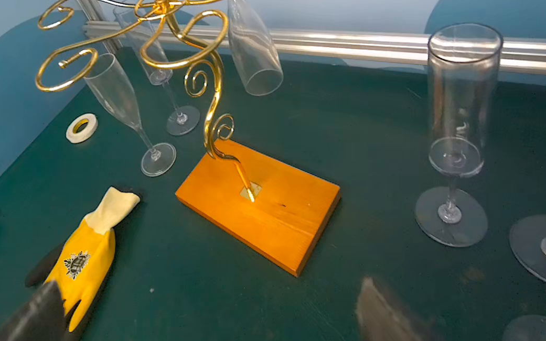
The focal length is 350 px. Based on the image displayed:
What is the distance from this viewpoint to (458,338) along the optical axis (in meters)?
0.415

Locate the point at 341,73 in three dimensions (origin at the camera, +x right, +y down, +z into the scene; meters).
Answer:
(0.119, -0.169, 0.657)

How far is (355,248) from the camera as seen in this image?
47.9 centimetres

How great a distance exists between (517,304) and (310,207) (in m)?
0.209

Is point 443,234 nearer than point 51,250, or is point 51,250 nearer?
point 443,234

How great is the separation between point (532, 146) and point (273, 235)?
334mm

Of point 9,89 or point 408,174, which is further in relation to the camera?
point 9,89

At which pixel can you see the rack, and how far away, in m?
(258,207), 0.510 m

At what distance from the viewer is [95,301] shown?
49.3cm

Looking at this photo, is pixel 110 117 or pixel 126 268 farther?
pixel 110 117

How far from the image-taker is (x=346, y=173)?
0.539 metres

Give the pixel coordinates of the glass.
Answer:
(253, 51)

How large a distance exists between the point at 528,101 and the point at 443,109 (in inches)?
11.49

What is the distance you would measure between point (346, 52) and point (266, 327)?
40.2cm

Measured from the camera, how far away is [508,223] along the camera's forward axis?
466mm

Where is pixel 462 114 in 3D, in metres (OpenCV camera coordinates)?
(0.156, -0.048, 0.334)

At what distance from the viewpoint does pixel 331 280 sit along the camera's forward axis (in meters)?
0.463

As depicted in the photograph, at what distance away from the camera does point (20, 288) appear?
533 mm

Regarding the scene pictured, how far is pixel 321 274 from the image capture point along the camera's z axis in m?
0.469
